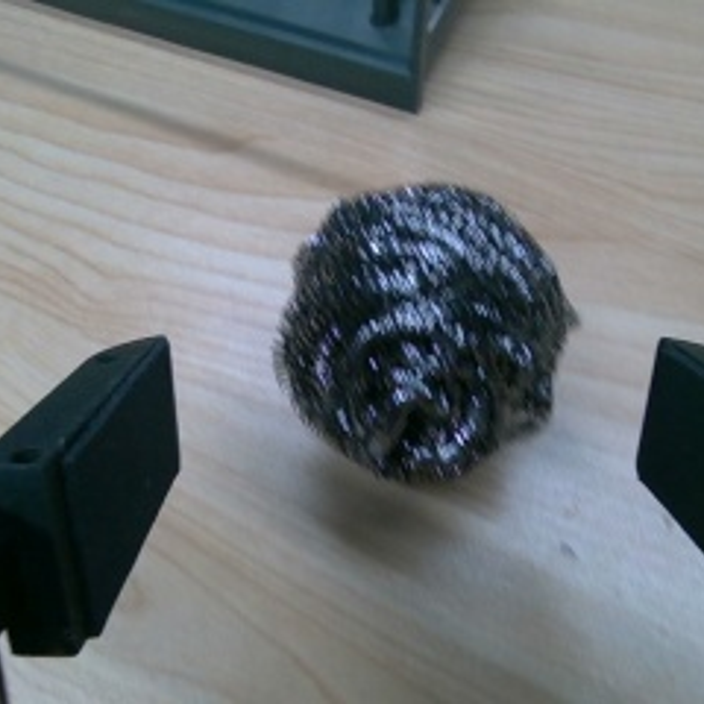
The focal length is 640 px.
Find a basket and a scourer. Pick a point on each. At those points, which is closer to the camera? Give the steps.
Basket: pixel (324, 45), depth ≈ 20.3 cm
Scourer: pixel (418, 332), depth ≈ 10.5 cm
Depths: 10.5 < 20.3
Closer to the camera: scourer
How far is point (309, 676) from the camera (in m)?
0.121
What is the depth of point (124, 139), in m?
0.205
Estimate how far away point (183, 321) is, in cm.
16.6
